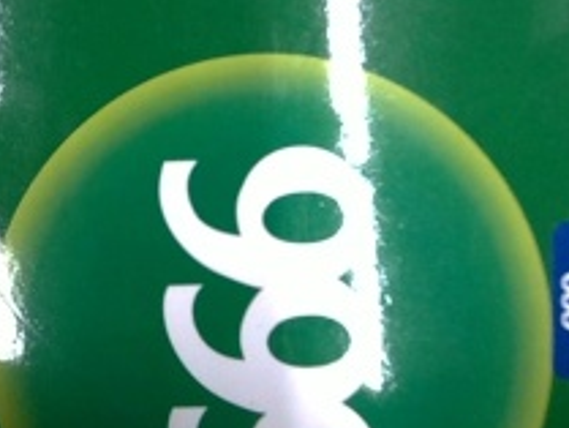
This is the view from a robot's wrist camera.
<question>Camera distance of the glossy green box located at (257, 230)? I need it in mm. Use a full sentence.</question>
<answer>The glossy green box located at (257, 230) lies at roughly 63 millimeters from the camera.</answer>
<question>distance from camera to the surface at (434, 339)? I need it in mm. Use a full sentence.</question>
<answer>The picture puts the surface at (434, 339) at a depth of 66 millimeters.</answer>
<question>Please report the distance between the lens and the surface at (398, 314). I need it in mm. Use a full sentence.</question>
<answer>Looking through the camera, the surface at (398, 314) is about 65 millimeters away.</answer>
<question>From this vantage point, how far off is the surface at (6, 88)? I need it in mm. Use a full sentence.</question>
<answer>Measured from the camera, the surface at (6, 88) is 59 millimeters away.</answer>
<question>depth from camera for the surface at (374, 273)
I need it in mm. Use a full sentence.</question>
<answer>Looking through the camera, the surface at (374, 273) is about 65 millimeters away.</answer>
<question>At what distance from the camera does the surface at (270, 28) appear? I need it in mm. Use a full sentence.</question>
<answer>The z-distance from the camera to the surface at (270, 28) is 62 millimeters.</answer>
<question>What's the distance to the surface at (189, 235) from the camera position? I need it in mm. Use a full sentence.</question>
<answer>In camera coordinates, the surface at (189, 235) has a depth of 62 millimeters.</answer>
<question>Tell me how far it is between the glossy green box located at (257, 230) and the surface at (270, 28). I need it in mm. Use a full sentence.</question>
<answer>Taking depth into account, the glossy green box located at (257, 230) and the surface at (270, 28) are 21 millimeters apart.</answer>
